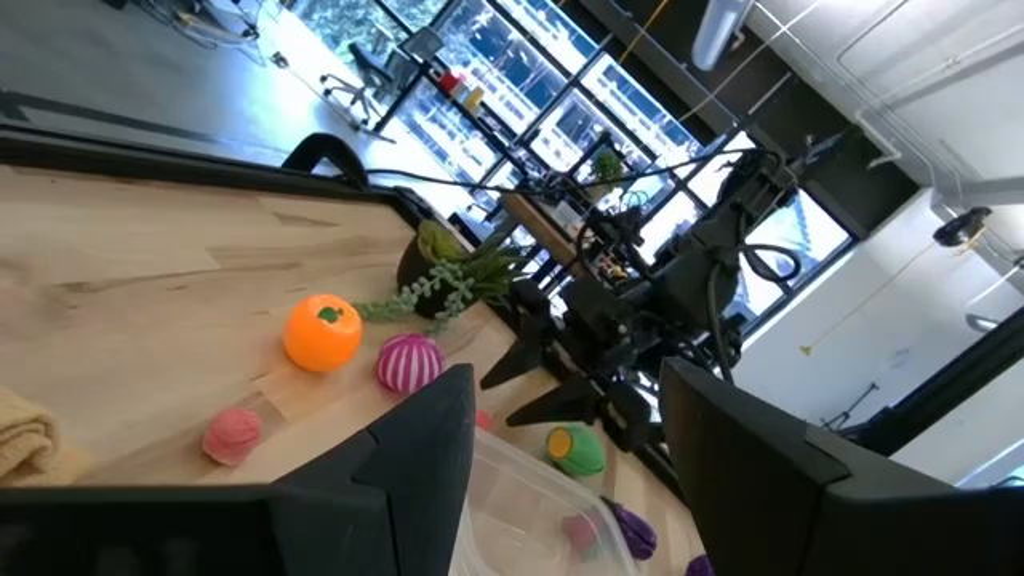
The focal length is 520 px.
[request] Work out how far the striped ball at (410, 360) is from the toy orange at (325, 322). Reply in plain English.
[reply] Around 8.2 centimeters, point to point.
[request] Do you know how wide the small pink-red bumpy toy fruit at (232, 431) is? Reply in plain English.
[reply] Probably around 2.5 centimeters.
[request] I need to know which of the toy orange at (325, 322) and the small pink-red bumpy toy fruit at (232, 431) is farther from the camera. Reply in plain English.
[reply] The farther one is the toy orange.
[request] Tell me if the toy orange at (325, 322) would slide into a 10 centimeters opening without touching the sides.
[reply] Yep.
